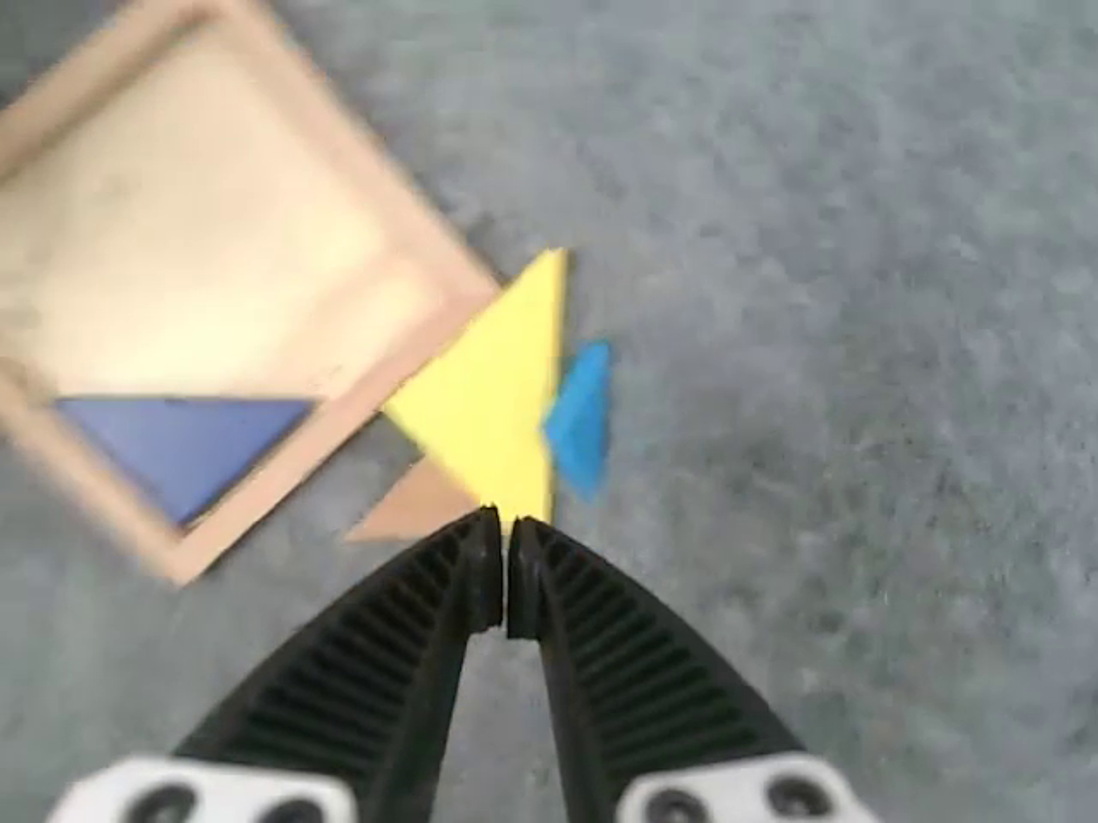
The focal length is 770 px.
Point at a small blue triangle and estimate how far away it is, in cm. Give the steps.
Position in the image: (584, 420)
Edges: (572, 490), (581, 344)
Span in pixels = √((581 - 572)² + (490 - 344)²) = 146 px
Real span ≈ 4.5 cm
Distance = focal length · real span / span in pixels = 770 · 4.5 / 146 = 23.7 cm
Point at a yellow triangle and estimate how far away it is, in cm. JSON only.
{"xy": [500, 403], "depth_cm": 22.9}
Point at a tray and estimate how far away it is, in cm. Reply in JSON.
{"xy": [369, 155], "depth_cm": 21.7}
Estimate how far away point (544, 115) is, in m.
0.233
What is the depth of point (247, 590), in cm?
22.6
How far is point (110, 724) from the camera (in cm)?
22.1
